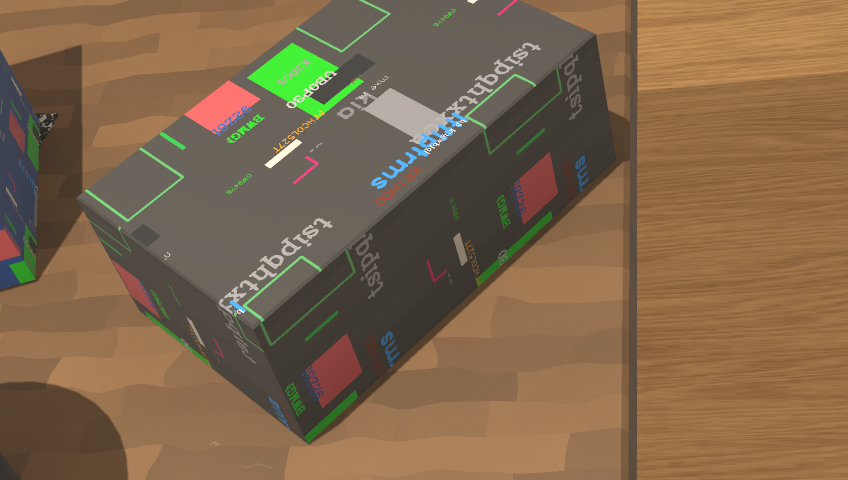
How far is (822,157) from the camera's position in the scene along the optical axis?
148.3 cm

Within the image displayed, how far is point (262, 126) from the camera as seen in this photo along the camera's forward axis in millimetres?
474

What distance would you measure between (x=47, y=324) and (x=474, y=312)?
0.16 metres

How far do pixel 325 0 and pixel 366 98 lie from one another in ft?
0.51

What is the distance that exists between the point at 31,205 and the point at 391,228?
7.25 inches

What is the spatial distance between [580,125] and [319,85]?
0.09 m

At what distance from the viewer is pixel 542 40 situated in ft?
1.55

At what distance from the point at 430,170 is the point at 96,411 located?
145 millimetres

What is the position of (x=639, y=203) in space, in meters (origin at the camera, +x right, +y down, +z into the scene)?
(0.226, -0.038, 1.494)

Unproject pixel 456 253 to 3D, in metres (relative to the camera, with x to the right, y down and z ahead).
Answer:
(0.011, 0.004, 0.468)

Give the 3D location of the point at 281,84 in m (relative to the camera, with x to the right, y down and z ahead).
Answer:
(-0.049, -0.053, 0.486)

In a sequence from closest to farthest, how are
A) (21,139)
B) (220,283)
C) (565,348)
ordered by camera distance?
(220,283) → (565,348) → (21,139)

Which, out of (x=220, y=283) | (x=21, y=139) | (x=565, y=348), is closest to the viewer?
(x=220, y=283)

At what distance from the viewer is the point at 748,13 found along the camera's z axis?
65.34 inches

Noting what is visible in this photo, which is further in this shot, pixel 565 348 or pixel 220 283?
pixel 565 348

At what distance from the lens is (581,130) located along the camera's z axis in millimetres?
489

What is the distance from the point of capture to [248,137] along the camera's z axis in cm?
47.1

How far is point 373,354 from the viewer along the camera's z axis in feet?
1.51

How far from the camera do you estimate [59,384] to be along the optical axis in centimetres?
49.8

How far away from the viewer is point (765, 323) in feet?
4.45

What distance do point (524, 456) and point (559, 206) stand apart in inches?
4.01

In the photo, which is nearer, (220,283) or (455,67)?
(220,283)
